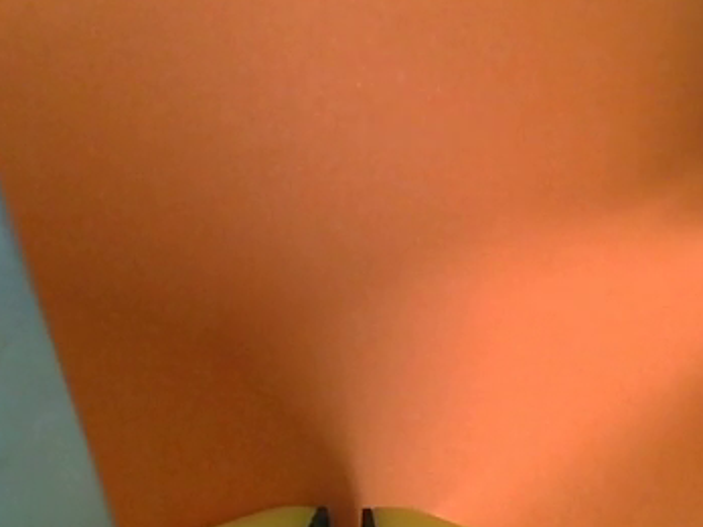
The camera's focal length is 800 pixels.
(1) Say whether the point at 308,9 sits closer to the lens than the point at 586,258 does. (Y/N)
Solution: Y
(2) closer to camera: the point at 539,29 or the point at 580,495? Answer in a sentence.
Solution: The point at 539,29 and the point at 580,495 differ in depth, and the closer of them is the point at 539,29.
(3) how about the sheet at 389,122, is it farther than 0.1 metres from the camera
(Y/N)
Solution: N
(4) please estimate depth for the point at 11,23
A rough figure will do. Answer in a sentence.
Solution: The camera sees the point at 11,23 at a depth of 0.06 metres.
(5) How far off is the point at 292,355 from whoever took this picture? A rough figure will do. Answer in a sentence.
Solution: From the lens, the point at 292,355 is about 0.08 metres away.
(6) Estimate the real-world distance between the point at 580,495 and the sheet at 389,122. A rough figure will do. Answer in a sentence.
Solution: The distance from the point at 580,495 to the sheet at 389,122 is 0.07 metres.
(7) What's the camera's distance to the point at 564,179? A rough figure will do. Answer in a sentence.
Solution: Measured from the camera, the point at 564,179 is 0.10 metres away.
